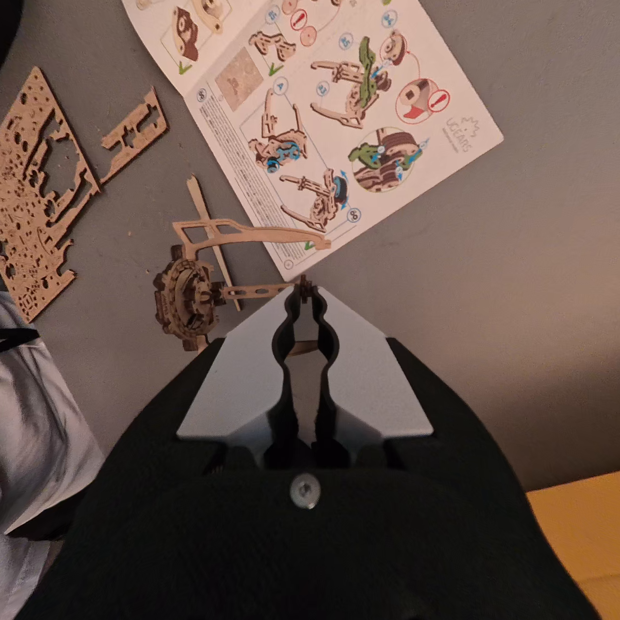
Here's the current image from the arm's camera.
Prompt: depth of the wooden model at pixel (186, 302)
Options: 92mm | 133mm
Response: 133mm

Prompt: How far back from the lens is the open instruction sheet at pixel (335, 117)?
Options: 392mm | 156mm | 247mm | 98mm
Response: 156mm

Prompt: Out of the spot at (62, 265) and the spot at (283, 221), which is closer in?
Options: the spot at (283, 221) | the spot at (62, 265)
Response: the spot at (283, 221)

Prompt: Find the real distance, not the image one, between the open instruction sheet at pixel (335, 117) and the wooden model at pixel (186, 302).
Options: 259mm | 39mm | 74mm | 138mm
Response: 138mm

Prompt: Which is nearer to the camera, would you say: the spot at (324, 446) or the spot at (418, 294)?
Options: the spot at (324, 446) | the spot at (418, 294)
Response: the spot at (418, 294)

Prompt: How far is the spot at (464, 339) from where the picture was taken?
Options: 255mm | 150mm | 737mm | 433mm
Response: 150mm

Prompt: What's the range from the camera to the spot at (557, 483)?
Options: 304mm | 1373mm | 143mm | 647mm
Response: 143mm

